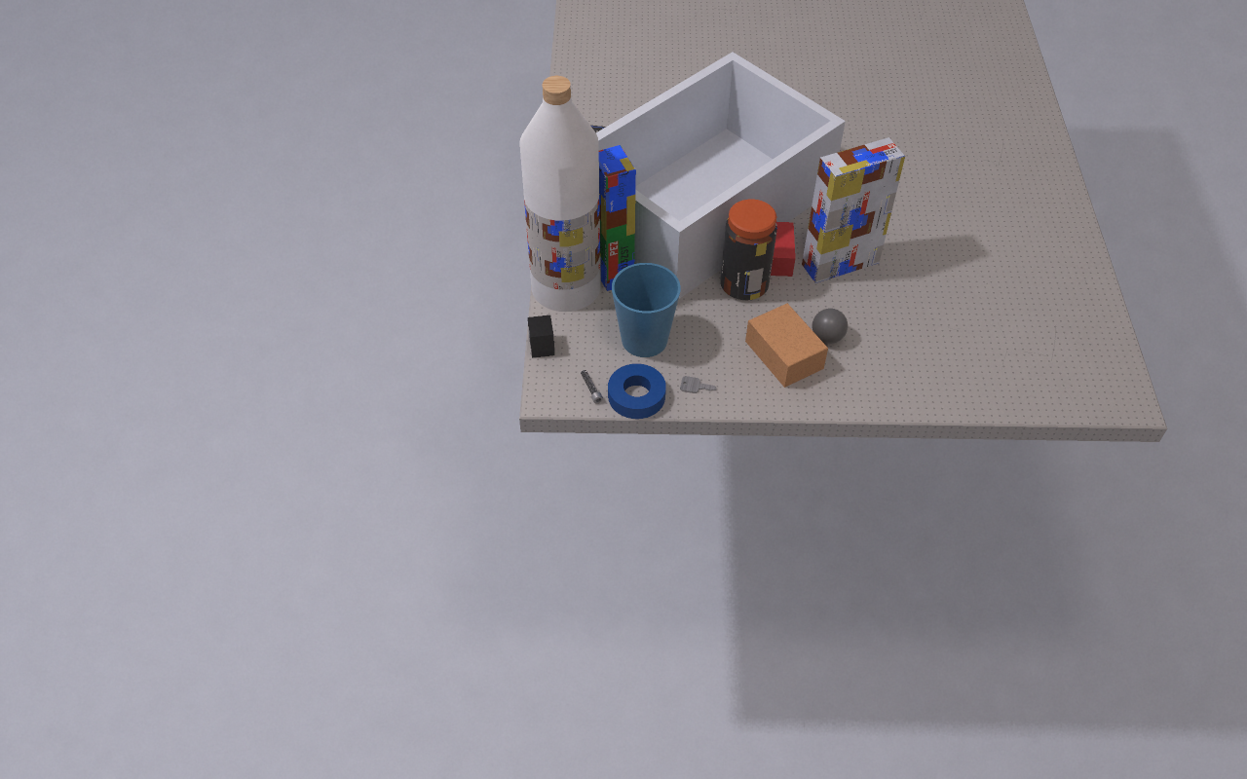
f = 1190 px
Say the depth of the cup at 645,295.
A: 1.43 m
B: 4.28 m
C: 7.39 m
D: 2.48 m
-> A
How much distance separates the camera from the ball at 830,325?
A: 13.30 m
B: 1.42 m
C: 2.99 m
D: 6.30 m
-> B
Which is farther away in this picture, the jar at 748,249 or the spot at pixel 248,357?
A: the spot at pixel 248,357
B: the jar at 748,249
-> A
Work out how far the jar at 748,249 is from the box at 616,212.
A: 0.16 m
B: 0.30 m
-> A
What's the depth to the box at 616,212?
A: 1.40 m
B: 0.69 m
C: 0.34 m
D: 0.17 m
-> A
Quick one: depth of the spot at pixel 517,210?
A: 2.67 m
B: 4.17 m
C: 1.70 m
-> A
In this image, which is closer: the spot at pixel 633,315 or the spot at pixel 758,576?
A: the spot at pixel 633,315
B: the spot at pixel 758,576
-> A
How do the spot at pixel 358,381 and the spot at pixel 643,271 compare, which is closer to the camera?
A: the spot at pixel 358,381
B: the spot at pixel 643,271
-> B
